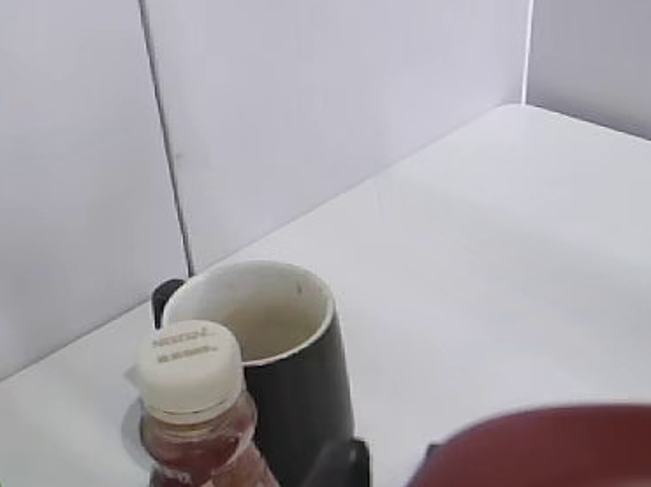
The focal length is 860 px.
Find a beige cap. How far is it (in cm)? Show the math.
Location: (189, 368)
Endpoints: (140, 379), (241, 364)
Apparent size = sqrt((241 - 140)**2 + (379 - 364)**2) = 102 px
True size ~ 3.1 cm
Depth = focal length * true size / apparent size = 860 * 3.1 / 102 = 26.1 cm
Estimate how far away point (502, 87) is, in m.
0.815
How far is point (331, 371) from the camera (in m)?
0.414
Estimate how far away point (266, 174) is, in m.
0.617
